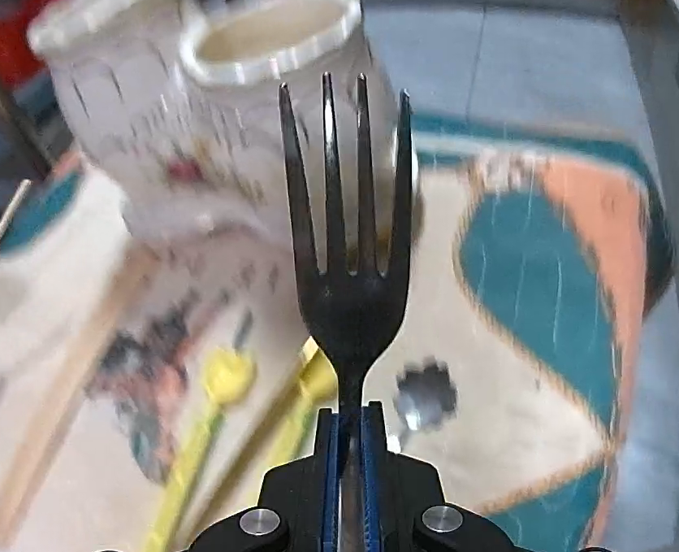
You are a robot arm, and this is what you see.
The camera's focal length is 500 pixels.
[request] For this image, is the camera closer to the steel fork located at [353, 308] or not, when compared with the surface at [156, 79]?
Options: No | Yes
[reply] Yes
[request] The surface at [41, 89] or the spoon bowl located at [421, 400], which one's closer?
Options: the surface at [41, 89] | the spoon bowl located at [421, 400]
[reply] the spoon bowl located at [421, 400]
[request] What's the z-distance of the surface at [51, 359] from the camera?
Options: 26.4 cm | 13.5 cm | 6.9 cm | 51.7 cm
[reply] 26.4 cm
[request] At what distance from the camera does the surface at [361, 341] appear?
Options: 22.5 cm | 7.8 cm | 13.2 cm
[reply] 13.2 cm
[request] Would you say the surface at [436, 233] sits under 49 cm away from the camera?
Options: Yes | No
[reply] Yes
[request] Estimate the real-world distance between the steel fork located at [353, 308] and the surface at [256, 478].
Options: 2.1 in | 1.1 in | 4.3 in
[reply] 4.3 in
